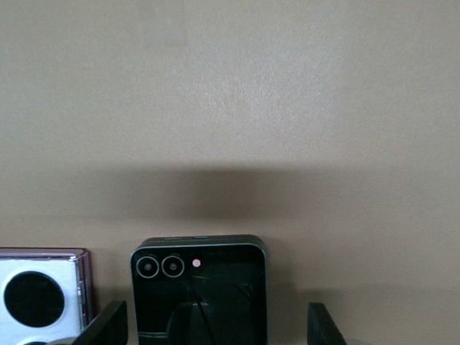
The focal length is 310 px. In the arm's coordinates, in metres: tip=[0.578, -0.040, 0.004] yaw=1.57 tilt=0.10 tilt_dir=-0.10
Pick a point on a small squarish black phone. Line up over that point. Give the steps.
Small squarish black phone: at (199, 308)
Where the gripper would land: (218, 309)
Offset right in the image ≈ -0.009 m
Offset up in the image ≈ 0.004 m
Image right, in the arm's axes = (cos(yaw), sin(yaw)) = (cos(1.57), sin(1.57)) = (0.001, 1.000)
Image up, in the arm's axes = (-sin(yaw), cos(yaw)) = (-1.000, 0.001)
Move = offset right * image right + offset up * image up = -0.009 * (0.001, 1.000) + 0.004 * (-1.000, 0.001) = (-0.004, -0.009) m
New position = tip + move = (0.578, -0.040) + (-0.004, -0.009) = (0.574, -0.049) m
Length of the move = sqrt((-0.004)^2 + (-0.009)^2) = 0.010 m
Lined up already (within 0.02 m)? 0.010 < 0.02, so yes
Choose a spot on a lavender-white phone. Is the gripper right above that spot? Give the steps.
Lavender-white phone: at (33, 305)
Where the gripper would land: (218, 309)
Offset right in the image ≈ -0.098 m
Offset up in the image ≈ 0.005 m
Image right, in the arm's axes = (cos(yaw), sin(yaw)) = (cos(1.57), sin(1.57)) = (0.001, 1.000)
Image up, in the arm's axes = (-sin(yaw), cos(yaw)) = (-1.000, 0.001)
Move = offset right * image right + offset up * image up = -0.098 * (0.001, 1.000) + 0.005 * (-1.000, 0.001) = (-0.005, -0.098) m
New position = tip + move = (0.578, -0.040) + (-0.005, -0.098) = (0.573, -0.138) m
Length of the move = sqrt((-0.005)^2 + (-0.098)^2) = 0.098 m
Lined up (within 0.02 m)? 0.098 >= 0.02, so no
